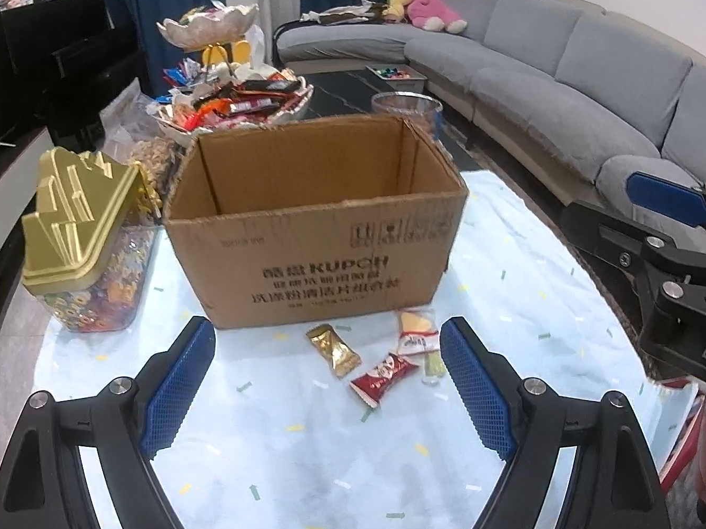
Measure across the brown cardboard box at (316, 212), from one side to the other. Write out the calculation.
True span ≈ 20.3 cm
Edges: (305, 122), (330, 318)
Apparent span = sqrt((330 - 305)^2 + (318 - 122)^2) = 198 px
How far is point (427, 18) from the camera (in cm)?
181.7
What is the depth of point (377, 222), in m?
0.234
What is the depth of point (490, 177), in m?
0.507
